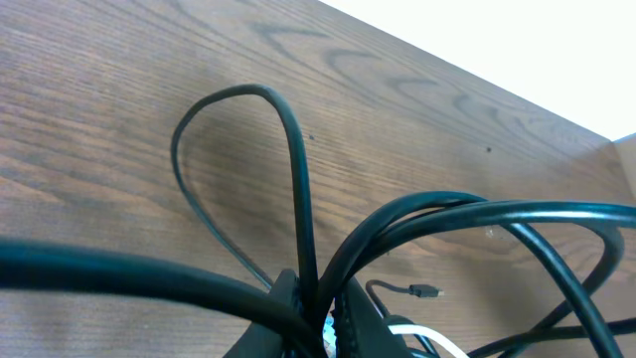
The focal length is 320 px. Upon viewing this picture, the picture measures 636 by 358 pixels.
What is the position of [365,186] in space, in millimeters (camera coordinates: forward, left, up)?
(383, -53, -8)

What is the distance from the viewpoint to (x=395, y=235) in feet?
0.276

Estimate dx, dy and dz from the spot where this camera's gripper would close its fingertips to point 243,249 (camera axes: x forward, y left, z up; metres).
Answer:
(0.197, 0.068, -0.029)

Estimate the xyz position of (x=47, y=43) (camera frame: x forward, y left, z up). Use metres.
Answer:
(0.278, 0.238, 0.119)

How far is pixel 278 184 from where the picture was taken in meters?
0.332

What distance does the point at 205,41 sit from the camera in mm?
355

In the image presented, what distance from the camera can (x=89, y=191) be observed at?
9.95 inches

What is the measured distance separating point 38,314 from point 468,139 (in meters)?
0.549

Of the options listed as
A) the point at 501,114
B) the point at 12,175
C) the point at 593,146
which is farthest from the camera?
the point at 593,146

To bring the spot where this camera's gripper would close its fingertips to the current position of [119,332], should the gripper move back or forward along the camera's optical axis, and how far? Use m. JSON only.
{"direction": "forward", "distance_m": 0.135}

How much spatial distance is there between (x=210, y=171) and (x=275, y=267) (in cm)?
10.8

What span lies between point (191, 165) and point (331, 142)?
0.529 ft

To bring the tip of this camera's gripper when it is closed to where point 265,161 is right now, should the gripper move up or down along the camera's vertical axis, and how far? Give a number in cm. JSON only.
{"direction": "up", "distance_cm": 5.2}

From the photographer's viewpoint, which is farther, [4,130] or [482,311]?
[482,311]

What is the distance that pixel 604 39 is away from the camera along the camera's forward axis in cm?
54.1

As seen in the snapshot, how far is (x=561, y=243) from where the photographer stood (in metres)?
0.534

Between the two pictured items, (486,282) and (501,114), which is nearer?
(486,282)

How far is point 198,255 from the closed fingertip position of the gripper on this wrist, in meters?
0.207

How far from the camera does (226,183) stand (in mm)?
306

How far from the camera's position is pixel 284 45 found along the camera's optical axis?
1.337ft

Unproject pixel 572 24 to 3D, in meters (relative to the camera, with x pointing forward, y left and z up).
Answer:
(0.514, -0.406, 0.249)

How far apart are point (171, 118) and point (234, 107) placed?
6.4cm

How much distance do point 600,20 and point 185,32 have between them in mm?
620

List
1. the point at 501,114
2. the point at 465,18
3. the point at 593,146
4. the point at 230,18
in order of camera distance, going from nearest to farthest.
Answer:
the point at 230,18 → the point at 465,18 → the point at 501,114 → the point at 593,146

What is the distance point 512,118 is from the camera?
61.3 cm

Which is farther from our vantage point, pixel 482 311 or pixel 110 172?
pixel 482 311

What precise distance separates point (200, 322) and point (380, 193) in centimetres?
23.6
